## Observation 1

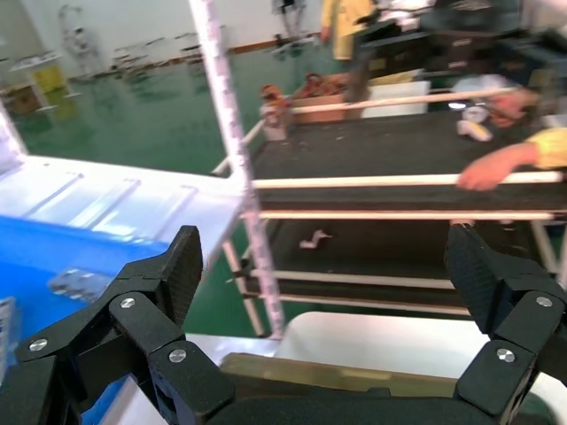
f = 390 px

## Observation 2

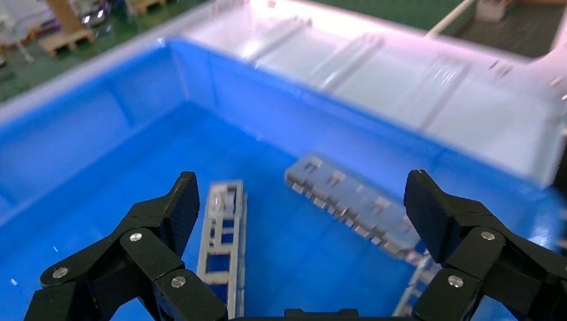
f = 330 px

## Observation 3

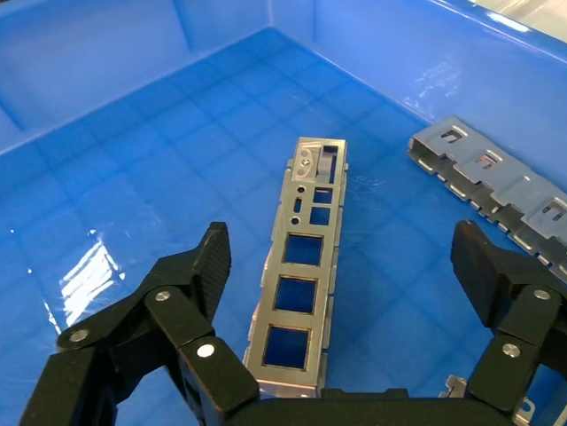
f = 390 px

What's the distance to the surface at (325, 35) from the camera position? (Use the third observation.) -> around 10.8 inches
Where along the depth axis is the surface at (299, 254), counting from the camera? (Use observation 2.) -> around 9.6 inches
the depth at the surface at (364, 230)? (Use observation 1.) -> around 65.4 inches
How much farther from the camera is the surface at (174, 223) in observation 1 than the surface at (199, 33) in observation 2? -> 4.2 inches
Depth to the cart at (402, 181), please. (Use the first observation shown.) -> around 47.2 inches
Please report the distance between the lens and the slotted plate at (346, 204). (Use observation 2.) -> around 10.1 inches
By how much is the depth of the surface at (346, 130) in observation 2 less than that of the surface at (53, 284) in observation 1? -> 8.4 inches
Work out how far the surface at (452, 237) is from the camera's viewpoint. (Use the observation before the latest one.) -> around 4.7 inches
